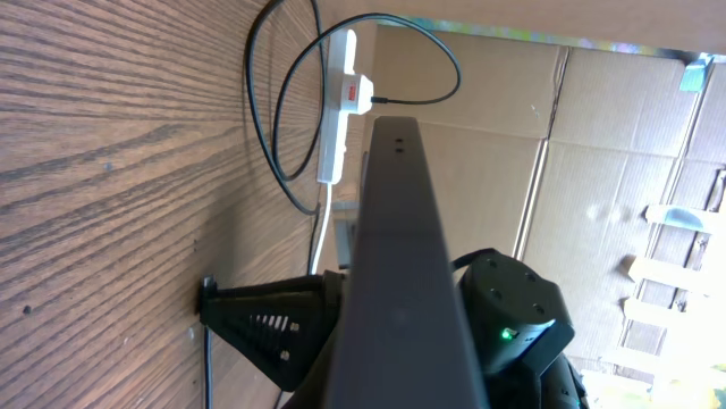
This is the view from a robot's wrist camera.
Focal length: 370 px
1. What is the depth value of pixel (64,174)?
Approximately 0.137 meters.
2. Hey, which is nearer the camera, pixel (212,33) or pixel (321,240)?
Pixel (212,33) is nearer.
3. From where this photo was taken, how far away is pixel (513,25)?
Roughly 0.802 meters.
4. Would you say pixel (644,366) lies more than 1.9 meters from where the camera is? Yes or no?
No
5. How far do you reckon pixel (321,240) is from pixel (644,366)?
approx 0.978 meters
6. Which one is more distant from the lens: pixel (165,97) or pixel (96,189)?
That would be pixel (165,97).
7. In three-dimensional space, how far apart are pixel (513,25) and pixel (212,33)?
Approximately 0.774 meters.
